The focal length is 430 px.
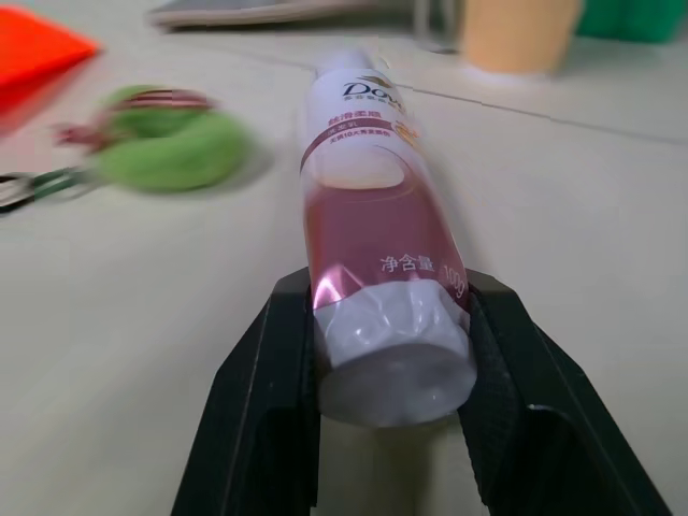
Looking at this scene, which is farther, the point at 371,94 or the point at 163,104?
the point at 163,104

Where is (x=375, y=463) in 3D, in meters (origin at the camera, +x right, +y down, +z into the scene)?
(0.007, 0.041, 0.085)

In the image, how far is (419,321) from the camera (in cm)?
6.6

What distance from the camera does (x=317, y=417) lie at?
0.071 m

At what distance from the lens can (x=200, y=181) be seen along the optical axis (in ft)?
0.524

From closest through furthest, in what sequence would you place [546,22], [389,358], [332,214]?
[389,358] < [332,214] < [546,22]

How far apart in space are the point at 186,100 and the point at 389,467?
156 millimetres

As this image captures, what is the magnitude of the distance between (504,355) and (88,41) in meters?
0.340

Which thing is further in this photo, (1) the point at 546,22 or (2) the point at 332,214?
(1) the point at 546,22

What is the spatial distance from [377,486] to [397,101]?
0.365 ft

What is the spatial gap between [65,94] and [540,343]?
27.2cm

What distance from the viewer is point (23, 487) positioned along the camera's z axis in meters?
0.083

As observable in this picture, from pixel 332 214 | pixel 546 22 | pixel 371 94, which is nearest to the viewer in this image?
pixel 332 214

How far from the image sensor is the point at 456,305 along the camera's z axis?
0.073m

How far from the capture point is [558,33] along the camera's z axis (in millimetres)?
226

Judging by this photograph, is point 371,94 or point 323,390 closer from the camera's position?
point 323,390

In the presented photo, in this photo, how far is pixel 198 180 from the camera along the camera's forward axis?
0.159 m

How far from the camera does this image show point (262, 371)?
0.205 ft

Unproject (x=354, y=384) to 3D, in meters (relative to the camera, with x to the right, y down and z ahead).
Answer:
(0.002, 0.021, 0.070)

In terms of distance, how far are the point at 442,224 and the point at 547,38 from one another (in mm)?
200

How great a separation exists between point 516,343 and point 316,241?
4.1 centimetres

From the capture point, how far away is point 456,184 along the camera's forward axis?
0.519ft

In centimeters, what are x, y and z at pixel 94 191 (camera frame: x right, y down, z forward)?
(-9.4, -2.5, 16.1)
